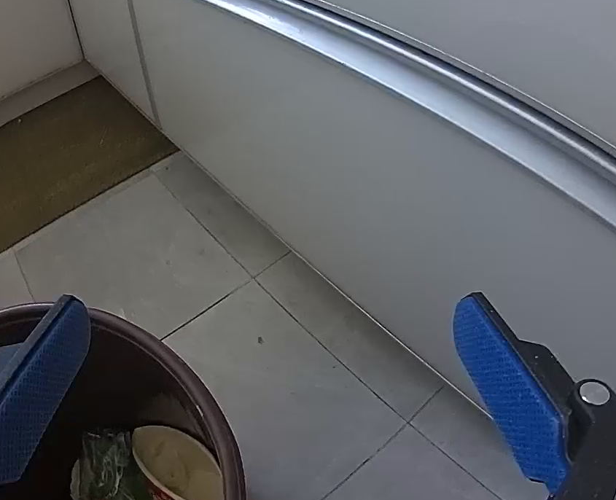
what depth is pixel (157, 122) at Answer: roughly 0.694 m
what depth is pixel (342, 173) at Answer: roughly 0.388 m
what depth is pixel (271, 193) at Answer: roughly 0.517 m
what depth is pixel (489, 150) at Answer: roughly 0.253 m
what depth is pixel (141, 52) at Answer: roughly 0.584 m
